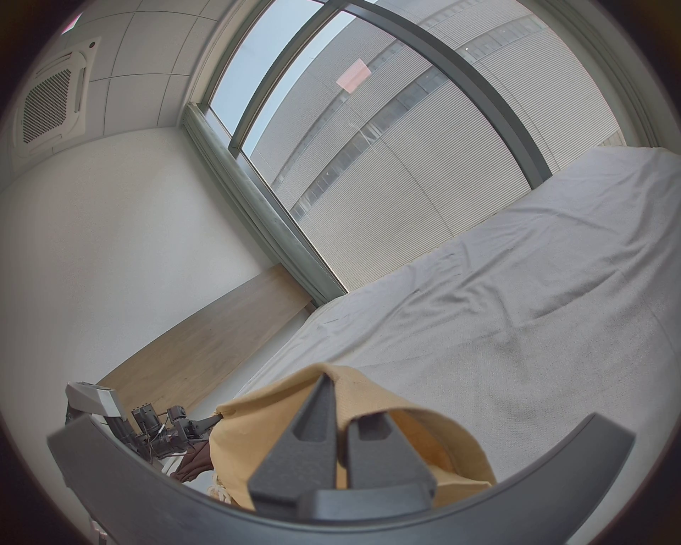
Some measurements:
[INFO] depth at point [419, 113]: 735 mm
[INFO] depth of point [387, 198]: 1022 mm
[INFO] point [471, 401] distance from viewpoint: 176 mm
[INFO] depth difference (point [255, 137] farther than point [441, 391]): 1041 mm
